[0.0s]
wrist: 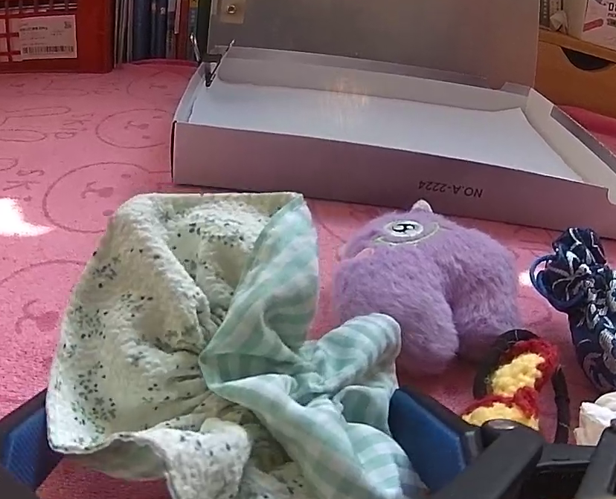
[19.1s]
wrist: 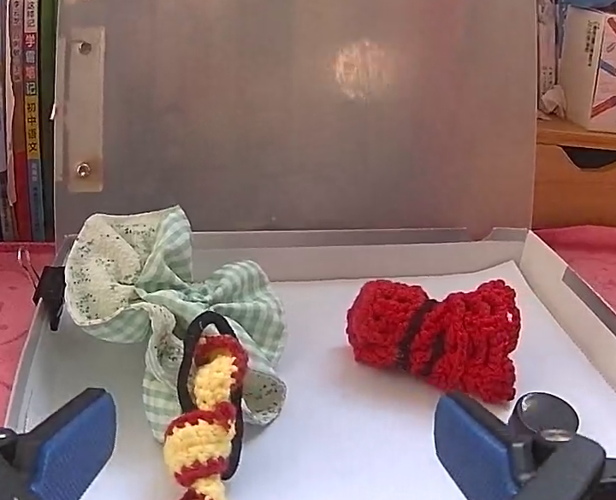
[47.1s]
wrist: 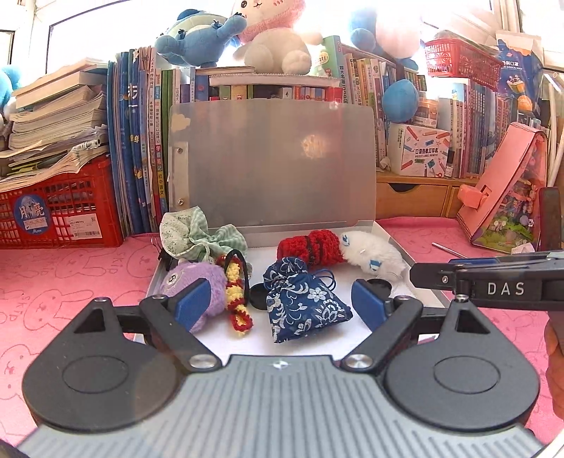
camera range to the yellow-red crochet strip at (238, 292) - 0.254 m
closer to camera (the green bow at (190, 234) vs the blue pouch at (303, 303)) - The blue pouch
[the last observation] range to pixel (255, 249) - 0.363 m
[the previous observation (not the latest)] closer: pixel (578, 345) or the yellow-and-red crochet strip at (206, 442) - The yellow-and-red crochet strip at (206, 442)
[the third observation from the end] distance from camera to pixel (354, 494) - 0.103 m
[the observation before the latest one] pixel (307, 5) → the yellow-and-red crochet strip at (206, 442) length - 0.273 m
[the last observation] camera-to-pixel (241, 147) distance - 0.363 m
